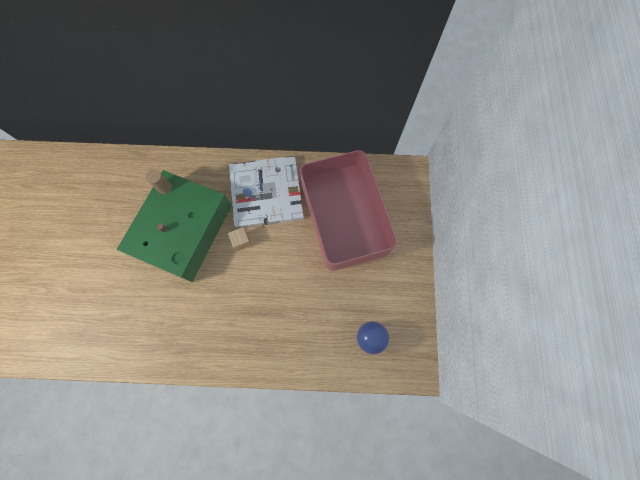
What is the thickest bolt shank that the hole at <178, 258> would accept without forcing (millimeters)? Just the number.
27
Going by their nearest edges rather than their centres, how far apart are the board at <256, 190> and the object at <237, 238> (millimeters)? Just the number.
10
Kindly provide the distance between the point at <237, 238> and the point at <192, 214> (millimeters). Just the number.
109
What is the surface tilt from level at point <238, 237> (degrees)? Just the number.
0
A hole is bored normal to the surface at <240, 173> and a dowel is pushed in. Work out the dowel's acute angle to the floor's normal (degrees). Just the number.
0
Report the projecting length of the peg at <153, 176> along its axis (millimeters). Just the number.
57
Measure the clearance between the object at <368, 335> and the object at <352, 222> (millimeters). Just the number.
129
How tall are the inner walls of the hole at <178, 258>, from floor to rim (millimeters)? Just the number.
5
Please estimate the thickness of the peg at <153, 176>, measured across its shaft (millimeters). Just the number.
31
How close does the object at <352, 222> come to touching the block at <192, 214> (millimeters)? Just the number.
174
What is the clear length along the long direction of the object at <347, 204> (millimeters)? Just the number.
237
